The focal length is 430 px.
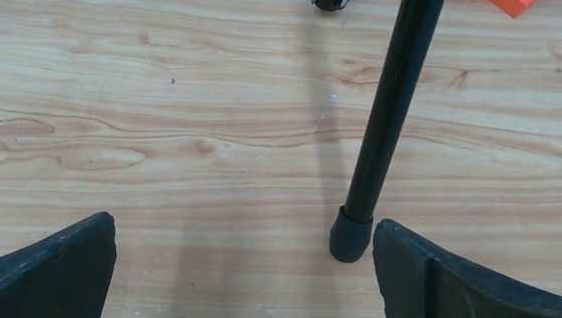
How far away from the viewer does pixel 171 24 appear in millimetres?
266

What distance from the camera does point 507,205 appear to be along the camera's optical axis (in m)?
0.24

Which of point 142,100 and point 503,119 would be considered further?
point 503,119

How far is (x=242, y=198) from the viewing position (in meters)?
0.22

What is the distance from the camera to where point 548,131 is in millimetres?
266

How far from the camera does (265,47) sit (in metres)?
0.27

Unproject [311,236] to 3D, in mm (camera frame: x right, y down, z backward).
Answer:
(15, 39, -214)

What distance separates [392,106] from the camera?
16.1 centimetres

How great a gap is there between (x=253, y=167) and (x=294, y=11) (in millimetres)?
117

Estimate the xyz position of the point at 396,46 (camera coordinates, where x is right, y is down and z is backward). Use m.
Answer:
(0.039, -0.038, -0.150)

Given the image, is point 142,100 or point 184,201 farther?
point 142,100

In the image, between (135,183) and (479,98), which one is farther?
(479,98)

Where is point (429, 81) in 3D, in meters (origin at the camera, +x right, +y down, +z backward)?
(0.091, -0.048, -0.272)

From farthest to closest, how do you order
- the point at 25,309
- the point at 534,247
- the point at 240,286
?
the point at 534,247 > the point at 240,286 > the point at 25,309

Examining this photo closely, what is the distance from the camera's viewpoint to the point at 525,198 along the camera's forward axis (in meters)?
0.24

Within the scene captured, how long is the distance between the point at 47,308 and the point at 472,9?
0.31 m

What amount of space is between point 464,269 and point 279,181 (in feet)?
0.45

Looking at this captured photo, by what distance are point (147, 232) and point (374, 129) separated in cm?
11.6

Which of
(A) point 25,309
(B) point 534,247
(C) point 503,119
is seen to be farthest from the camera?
(C) point 503,119

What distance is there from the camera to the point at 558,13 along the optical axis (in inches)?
12.48

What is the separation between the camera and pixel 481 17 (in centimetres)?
30.5

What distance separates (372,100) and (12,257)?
0.21 metres

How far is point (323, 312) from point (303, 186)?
2.52 inches
